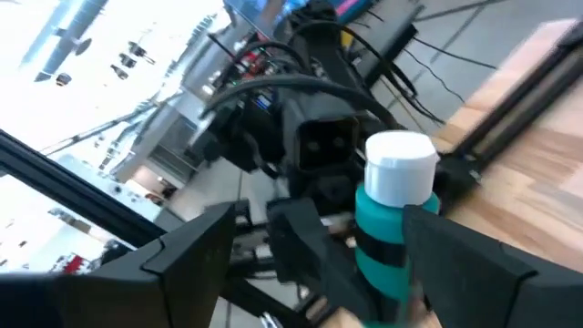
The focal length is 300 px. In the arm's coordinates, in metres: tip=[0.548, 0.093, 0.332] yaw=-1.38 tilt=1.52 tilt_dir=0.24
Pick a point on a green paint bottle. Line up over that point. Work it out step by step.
Green paint bottle: at (393, 229)
Going straight down, the gripper lands at: (395, 272)
Gap right in the picture ~ 0.011 m
Gap up in the picture ~ 0.006 m
Picture right, in the arm's axes = (cos(yaw), sin(yaw)) = (cos(-1.38), sin(-1.38)) = (0.190, -0.982)
Picture up, in the arm's axes = (-sin(yaw), cos(yaw)) = (0.982, 0.190)
Move = gap right * picture right + gap up * picture up = 0.011 * (0.190, -0.982) + 0.006 * (0.982, 0.190) = (0.008, -0.010) m
New position = tip + move = (0.548, 0.093) + (0.008, -0.010) = (0.556, 0.083) m
Distance to move = sqrt(0.008**2 + (-0.010)**2) = 0.013 m
Lined up before moving (within 0.02 m)? 0.013 < 0.02, so yes
